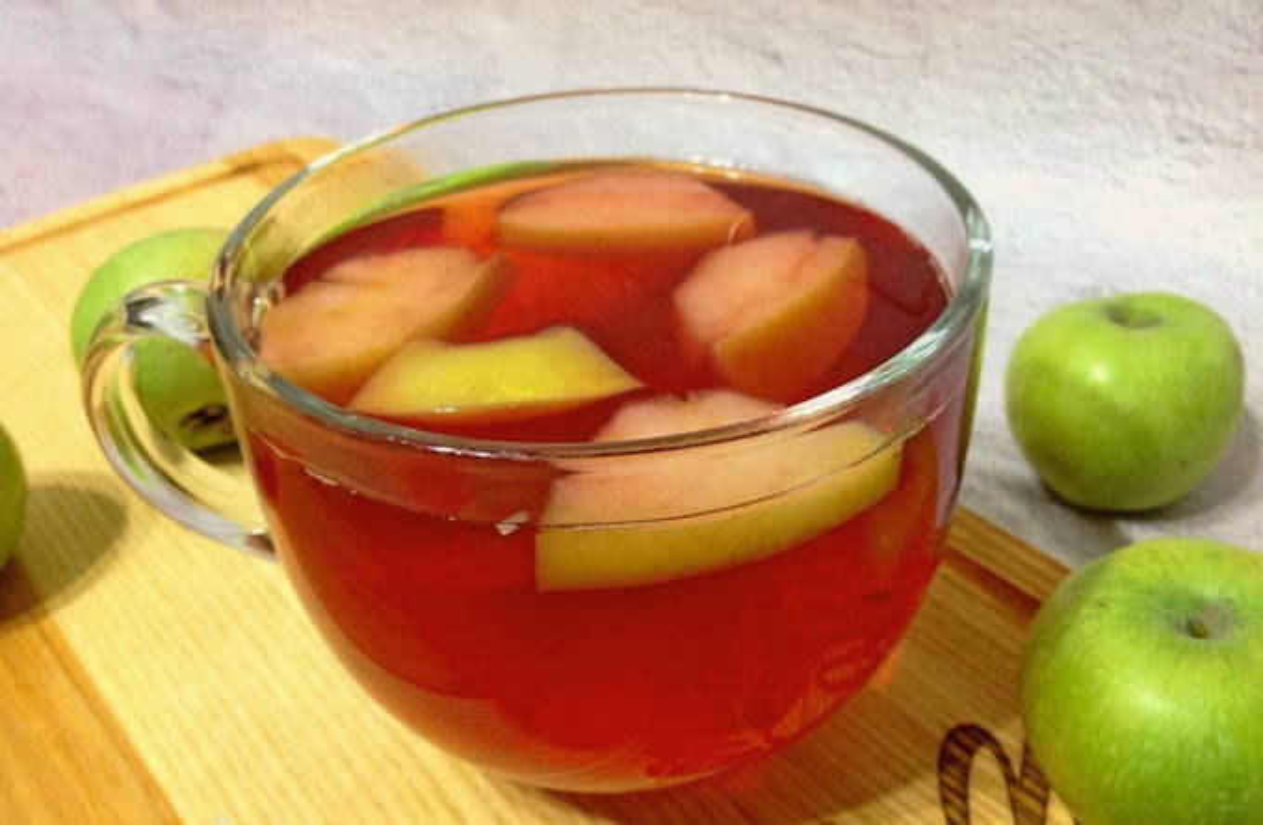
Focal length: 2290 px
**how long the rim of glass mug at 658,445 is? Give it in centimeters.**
11 cm

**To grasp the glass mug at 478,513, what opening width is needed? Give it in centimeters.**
12 cm

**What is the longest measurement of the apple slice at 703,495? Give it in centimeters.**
5 cm

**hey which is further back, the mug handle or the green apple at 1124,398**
the green apple

